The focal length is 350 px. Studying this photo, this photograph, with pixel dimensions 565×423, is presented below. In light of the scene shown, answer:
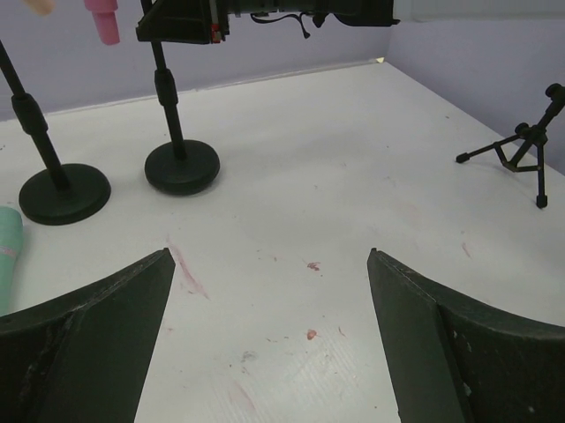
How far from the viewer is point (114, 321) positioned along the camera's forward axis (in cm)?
9.9

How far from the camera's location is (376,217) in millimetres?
522

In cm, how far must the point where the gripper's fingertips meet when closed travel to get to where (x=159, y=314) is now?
4.9

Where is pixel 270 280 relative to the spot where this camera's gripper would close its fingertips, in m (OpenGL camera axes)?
(-0.011, -0.061, -0.275)

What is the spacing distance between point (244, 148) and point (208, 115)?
0.12 metres

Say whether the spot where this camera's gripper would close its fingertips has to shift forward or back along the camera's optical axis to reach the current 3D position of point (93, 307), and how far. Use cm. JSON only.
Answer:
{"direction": "back", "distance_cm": 6.1}

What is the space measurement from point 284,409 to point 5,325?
30.9cm

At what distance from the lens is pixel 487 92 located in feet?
2.54

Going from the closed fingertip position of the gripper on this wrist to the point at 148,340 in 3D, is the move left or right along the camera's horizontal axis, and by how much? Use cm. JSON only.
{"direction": "left", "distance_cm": 4.3}

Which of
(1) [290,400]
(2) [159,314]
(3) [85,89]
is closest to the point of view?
(2) [159,314]

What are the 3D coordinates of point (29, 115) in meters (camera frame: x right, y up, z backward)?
(-0.282, 0.110, -0.377)

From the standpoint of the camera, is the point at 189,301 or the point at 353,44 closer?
the point at 189,301

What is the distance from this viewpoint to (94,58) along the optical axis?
59.3 centimetres

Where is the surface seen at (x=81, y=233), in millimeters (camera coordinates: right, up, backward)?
(-259, -22, -437)

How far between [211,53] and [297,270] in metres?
0.51

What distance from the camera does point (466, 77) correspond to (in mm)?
802

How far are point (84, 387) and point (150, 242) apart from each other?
377 mm

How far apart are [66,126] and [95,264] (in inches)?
12.16

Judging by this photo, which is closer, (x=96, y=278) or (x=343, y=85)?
(x=96, y=278)

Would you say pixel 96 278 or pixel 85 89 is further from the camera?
pixel 85 89

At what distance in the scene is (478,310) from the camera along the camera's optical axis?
8.2 centimetres

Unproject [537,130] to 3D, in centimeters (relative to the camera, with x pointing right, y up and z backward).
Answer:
(41.9, 14.1, -56.7)

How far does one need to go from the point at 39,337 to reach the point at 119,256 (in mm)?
385

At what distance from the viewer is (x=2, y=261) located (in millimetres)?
364

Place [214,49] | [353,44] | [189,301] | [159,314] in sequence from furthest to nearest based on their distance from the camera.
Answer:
[353,44] > [214,49] > [189,301] > [159,314]

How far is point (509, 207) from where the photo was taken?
1.882 feet

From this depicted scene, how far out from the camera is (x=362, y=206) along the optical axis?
1.749 ft
